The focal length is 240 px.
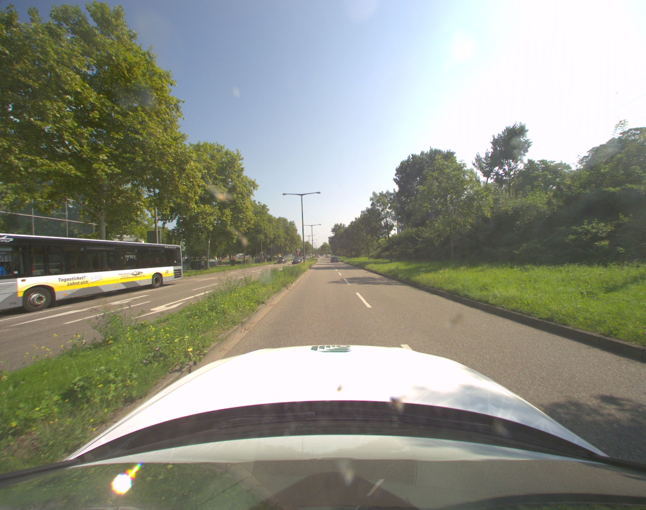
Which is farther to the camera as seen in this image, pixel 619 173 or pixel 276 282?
pixel 619 173

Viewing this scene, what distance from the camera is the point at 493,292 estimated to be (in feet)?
22.7

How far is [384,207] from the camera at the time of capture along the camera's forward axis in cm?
2918

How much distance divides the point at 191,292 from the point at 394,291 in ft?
31.0

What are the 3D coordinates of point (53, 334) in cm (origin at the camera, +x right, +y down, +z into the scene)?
(-600, 175, 529)

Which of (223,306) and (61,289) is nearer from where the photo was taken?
(223,306)

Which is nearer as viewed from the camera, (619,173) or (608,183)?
(608,183)

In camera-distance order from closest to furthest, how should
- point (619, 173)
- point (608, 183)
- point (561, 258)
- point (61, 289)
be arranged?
point (61, 289)
point (561, 258)
point (608, 183)
point (619, 173)

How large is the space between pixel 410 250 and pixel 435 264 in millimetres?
8418

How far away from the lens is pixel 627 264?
29.5 ft

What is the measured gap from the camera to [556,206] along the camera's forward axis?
13092 millimetres

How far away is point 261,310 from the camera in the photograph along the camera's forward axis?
6.70 m

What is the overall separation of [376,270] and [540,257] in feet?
34.7

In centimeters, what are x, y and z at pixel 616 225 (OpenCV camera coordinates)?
(1250, -120, 1044)

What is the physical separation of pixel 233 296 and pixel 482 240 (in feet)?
62.8

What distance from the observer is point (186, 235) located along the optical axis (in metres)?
31.8

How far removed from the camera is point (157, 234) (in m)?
20.3

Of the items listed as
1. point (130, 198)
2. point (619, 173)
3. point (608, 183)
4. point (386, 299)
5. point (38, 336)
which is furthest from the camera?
point (130, 198)

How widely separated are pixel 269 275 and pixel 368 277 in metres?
6.80

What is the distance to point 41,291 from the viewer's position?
28.4ft

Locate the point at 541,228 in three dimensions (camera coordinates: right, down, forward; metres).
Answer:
(12.47, -1.43, 14.08)

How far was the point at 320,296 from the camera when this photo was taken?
9.31 metres

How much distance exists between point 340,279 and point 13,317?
13.4 m
